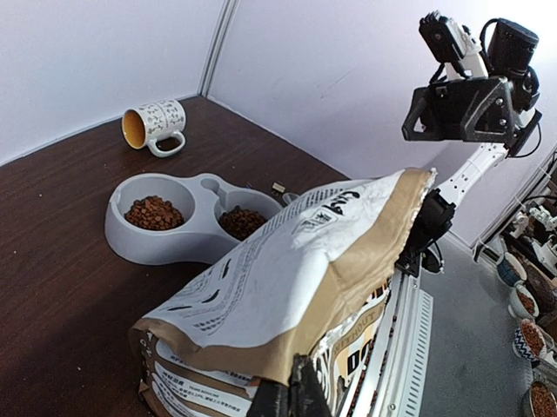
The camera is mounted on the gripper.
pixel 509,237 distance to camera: 100.6 centimetres
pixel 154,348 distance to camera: 15.7 centimetres
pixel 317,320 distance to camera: 10.8 centimetres
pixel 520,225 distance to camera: 100.6 centimetres
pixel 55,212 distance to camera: 36.9 centimetres
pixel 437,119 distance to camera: 29.6 centimetres
